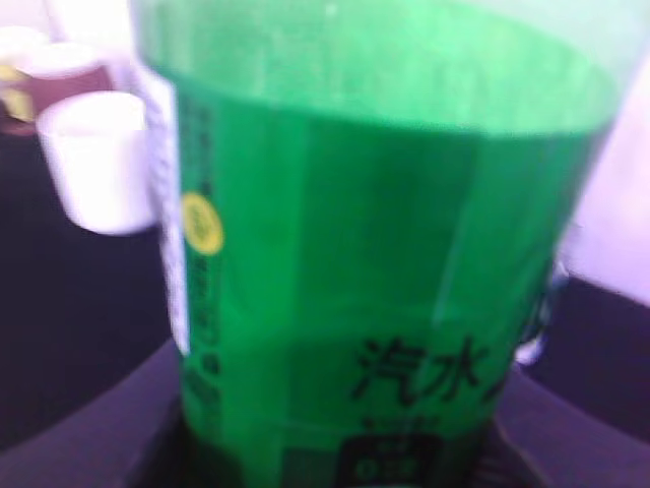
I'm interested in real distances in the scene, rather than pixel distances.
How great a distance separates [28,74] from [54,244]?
0.227m

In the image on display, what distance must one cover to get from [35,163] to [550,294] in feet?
1.503

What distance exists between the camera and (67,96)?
0.510 m

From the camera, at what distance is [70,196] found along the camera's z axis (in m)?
0.398

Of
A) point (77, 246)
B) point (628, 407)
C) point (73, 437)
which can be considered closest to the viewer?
point (73, 437)

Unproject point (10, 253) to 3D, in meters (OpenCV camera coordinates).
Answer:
(-0.239, 0.021, 0.381)

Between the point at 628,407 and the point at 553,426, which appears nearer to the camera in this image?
the point at 553,426

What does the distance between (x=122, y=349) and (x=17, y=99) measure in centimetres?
36.9

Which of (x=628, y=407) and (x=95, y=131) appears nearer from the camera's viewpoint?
(x=628, y=407)

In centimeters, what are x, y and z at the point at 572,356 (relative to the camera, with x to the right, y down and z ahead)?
(14.5, 7.8, 29.8)

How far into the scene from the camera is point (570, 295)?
33.6 cm

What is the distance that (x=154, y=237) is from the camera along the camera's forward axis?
0.388 metres

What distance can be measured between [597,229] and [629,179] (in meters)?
0.039

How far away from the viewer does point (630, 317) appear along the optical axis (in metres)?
0.317

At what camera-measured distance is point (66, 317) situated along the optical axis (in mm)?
331

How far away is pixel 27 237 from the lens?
394 mm

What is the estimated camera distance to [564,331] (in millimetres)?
313

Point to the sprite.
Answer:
(376,264)
